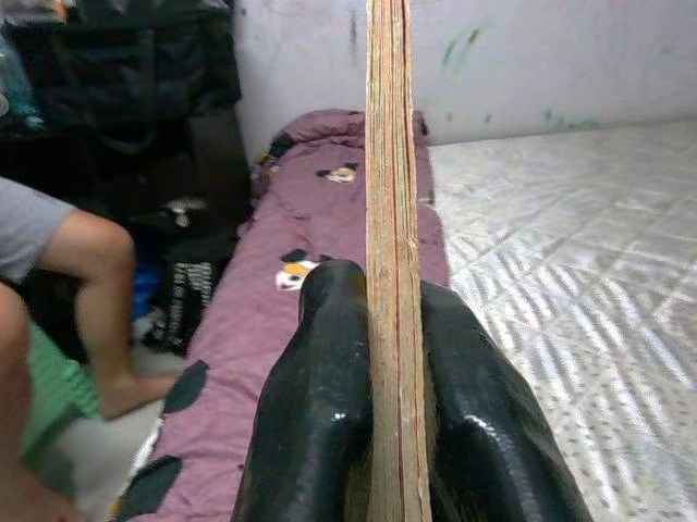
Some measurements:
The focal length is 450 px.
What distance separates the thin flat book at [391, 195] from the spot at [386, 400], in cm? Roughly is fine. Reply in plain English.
Between the thin flat book at [391, 195] and the spot at [386, 400], the distance is 4 cm.

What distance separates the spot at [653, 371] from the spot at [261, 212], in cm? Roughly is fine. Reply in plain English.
Between the spot at [653, 371] and the spot at [261, 212], the distance is 84 cm.

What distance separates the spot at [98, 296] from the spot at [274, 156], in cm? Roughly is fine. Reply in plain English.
Between the spot at [98, 296] and the spot at [274, 156], the distance is 66 cm.

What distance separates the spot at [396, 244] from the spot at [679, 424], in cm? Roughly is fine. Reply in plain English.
Between the spot at [396, 244] and the spot at [679, 424], the distance is 59 cm.

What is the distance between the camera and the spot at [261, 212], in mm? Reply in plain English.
The camera sees the spot at [261, 212] at a depth of 1089 mm.

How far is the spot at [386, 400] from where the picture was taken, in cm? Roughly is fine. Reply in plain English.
The z-distance from the camera to the spot at [386, 400] is 7 cm.

